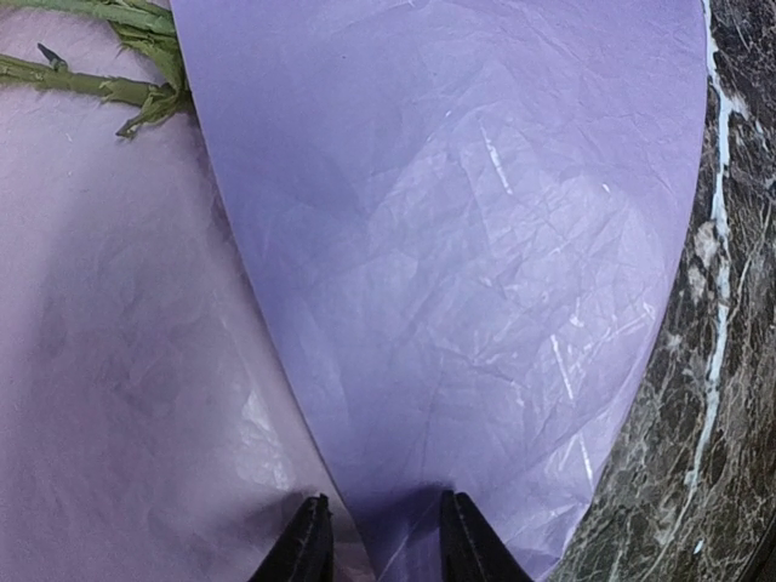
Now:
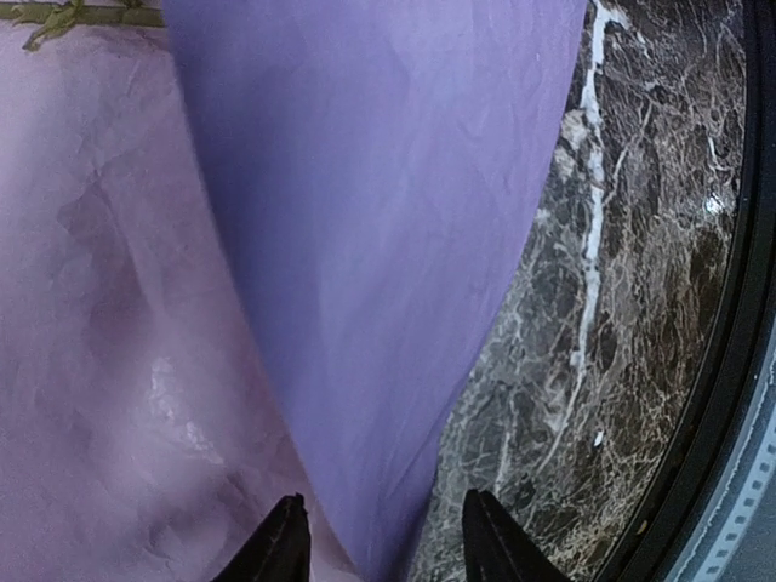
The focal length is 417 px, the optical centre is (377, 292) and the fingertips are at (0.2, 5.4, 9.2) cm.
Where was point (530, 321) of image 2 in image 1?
[654, 448]
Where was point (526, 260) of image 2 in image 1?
[658, 388]
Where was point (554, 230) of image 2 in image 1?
[684, 356]
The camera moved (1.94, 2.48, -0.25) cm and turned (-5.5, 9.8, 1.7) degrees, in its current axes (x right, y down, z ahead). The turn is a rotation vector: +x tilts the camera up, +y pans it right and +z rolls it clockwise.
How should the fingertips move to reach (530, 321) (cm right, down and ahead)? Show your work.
Same point in image 1: (654, 448)
Lens distortion: too large to triangulate
Depth ≈ 11.6 cm
Right of the camera ≈ 4.5 cm
Down from the camera ≈ 0.9 cm
Offset = (right, down, depth) - fingertips = (4.5, 0.9, 11.6) - (0.2, 5.4, 9.2) = (4.3, -4.5, 2.4) cm
Between the fingers? no
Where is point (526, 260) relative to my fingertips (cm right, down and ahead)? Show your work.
Same point in image 1: (658, 388)
Lens distortion: too large to triangulate
Depth ≈ 11.5 cm
Right of the camera ≈ 4.3 cm
Down from the camera ≈ -0.9 cm
Offset = (right, down, depth) - fingertips = (4.3, -0.9, 11.5) - (0.2, 5.4, 9.2) = (4.1, -6.3, 2.3) cm
Between the fingers? no
